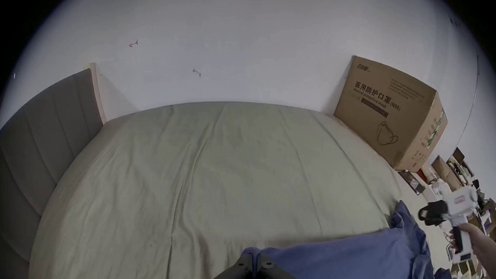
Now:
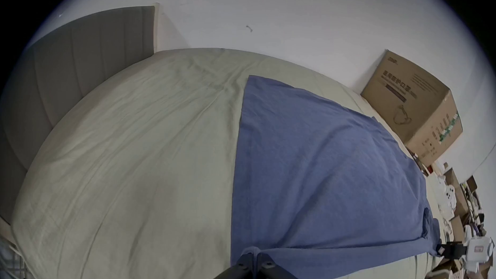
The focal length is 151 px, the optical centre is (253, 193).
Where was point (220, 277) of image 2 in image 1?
on the gripper
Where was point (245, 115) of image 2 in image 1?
out of view
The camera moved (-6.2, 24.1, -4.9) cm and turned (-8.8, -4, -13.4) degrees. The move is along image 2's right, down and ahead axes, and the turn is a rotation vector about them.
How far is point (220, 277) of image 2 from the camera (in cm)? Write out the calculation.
Match in image 1: it moves with the camera, so can't triangulate
Depth: about 7.6 cm
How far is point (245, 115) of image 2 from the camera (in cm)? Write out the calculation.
Match in image 1: out of view, so can't triangulate
Depth: about 22.9 cm
